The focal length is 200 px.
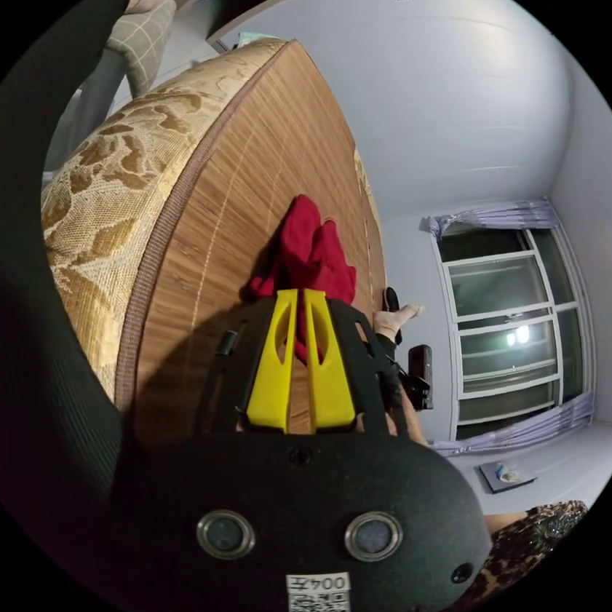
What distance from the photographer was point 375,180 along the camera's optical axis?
2.847m

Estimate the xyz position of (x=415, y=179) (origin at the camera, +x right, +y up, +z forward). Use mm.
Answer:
(1782, 1999, 2652)

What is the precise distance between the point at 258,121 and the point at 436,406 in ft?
11.788

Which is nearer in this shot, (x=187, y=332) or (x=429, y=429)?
(x=187, y=332)

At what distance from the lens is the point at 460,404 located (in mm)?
2539

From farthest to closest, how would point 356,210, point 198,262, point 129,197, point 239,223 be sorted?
point 356,210 > point 239,223 > point 198,262 > point 129,197

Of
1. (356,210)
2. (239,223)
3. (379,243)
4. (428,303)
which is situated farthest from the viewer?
(428,303)

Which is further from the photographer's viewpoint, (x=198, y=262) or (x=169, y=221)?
(x=198, y=262)

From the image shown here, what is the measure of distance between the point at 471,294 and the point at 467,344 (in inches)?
34.59

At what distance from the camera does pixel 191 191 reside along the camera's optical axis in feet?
0.630

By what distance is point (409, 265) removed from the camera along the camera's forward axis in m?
3.246

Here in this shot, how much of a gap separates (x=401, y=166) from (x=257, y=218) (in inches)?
128.27

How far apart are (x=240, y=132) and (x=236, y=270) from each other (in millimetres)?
249

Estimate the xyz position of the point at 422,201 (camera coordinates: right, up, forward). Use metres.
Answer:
(2.139, 1.877, 3.116)

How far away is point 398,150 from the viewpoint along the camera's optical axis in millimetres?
2181

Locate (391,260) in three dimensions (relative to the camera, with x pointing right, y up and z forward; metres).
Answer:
(1.494, 0.783, 3.351)

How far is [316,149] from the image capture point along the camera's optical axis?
0.632m

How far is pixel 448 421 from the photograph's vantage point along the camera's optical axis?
2442mm

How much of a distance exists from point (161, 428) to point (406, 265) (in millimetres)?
3712

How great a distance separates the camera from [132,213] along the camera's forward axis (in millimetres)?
139

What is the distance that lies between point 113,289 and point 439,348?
3544mm

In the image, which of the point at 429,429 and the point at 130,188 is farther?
the point at 429,429

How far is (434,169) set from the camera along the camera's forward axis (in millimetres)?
2351
